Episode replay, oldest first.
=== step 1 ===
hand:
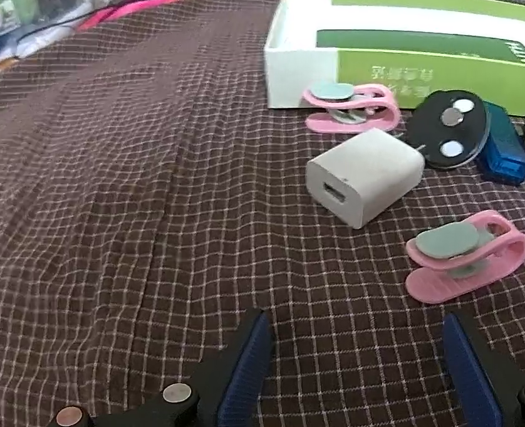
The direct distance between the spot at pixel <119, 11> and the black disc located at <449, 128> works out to forty-seven centimetres.
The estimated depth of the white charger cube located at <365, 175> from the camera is fourteen centimetres.
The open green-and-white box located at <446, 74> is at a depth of eighteen centimetres.
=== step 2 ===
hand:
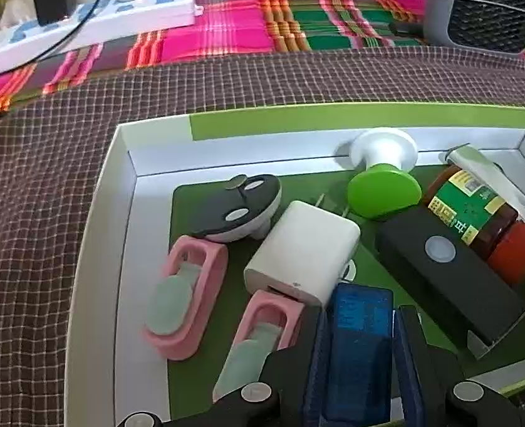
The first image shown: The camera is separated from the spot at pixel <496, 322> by eleven centimetres.
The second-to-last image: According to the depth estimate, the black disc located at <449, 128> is seventeen centimetres from the camera.
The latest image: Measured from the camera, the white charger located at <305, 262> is fourteen centimetres away.
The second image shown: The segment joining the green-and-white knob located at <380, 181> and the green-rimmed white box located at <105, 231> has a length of twelve centimetres.
